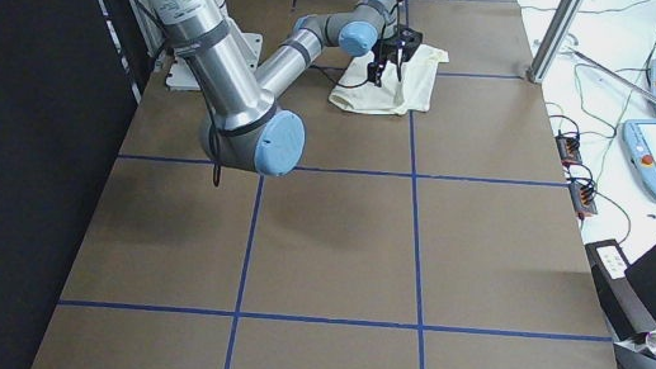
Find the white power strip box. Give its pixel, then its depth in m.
(614, 263), 1.131 m
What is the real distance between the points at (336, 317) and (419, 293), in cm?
19.4
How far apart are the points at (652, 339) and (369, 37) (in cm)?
93.6
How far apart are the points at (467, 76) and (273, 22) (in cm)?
68.0
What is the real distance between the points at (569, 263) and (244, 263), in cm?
75.5
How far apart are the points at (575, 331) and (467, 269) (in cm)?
25.0
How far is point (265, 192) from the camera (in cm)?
120.2
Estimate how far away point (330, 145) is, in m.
1.297
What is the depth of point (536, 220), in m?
1.157
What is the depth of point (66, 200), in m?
1.120
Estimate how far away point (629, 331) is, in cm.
106.9
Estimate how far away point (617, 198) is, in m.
1.316
